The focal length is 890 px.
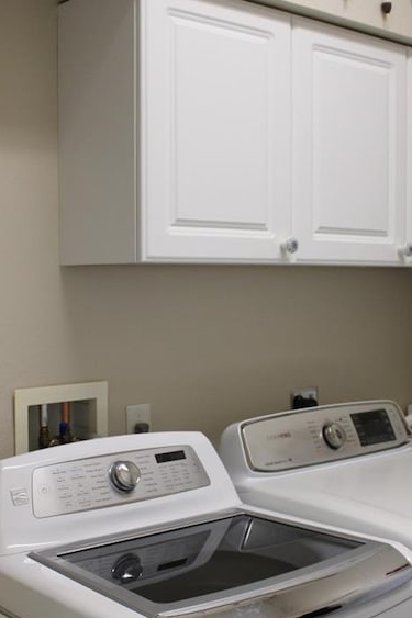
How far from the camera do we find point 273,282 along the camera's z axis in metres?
2.55

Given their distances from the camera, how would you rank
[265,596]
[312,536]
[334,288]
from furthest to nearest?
[334,288] > [312,536] > [265,596]

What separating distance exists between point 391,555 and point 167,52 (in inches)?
42.8

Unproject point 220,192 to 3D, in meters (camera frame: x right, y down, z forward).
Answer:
(0.03, -0.25, 1.92)

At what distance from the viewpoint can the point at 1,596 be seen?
5.14 ft

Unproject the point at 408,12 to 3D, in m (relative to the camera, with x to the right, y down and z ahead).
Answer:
(0.52, -0.75, 2.32)

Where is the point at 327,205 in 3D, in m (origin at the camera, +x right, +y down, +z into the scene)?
(0.29, -0.25, 2.16)

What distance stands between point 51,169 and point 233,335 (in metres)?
0.70

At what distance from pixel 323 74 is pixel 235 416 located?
929 millimetres

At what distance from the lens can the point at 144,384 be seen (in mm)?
2237

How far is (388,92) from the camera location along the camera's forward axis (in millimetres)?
2305

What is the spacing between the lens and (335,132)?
2.17 metres

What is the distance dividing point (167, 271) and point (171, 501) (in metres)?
0.67

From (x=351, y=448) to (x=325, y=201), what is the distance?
643 millimetres

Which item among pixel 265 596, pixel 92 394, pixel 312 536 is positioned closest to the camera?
pixel 265 596

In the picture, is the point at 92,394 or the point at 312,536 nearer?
the point at 312,536

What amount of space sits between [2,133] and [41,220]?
8.1 inches

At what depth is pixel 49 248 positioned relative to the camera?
2.05m

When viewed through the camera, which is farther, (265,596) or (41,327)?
(41,327)

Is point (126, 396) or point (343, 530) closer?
point (343, 530)

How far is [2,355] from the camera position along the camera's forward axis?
197 cm

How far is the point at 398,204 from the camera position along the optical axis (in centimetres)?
235

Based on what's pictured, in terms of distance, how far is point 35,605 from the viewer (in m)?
1.48
